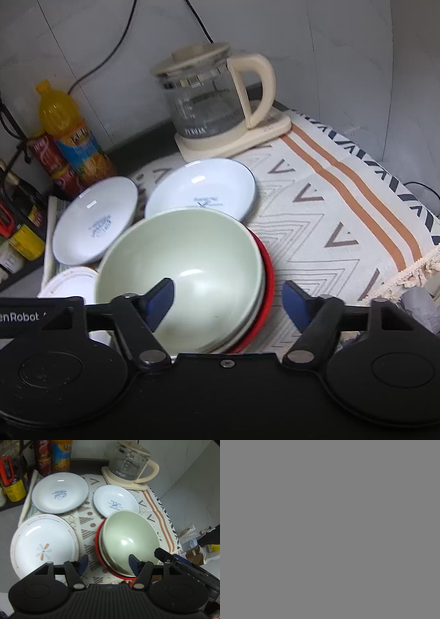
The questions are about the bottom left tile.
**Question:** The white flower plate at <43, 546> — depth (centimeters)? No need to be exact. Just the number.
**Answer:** 24

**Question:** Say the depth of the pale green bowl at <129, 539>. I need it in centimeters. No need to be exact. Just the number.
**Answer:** 28

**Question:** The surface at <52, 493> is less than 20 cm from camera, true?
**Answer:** No

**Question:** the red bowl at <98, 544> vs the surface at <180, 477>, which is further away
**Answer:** surface at <180, 477>

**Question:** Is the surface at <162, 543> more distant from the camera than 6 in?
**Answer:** Yes

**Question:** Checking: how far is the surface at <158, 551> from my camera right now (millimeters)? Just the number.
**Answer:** 156

